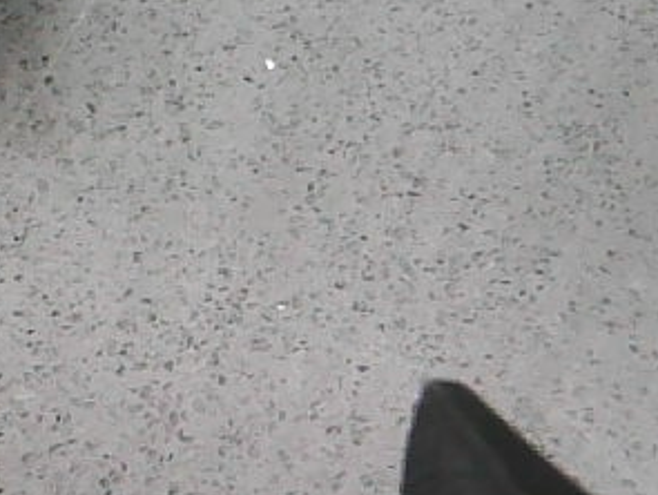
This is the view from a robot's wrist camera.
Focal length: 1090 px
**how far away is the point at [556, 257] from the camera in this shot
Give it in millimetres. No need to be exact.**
319 mm

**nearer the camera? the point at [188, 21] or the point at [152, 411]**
the point at [152, 411]

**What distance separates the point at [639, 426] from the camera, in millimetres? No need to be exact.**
295 mm

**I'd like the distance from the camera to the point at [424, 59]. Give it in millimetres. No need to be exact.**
352 mm

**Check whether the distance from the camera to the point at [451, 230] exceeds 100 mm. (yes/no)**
yes

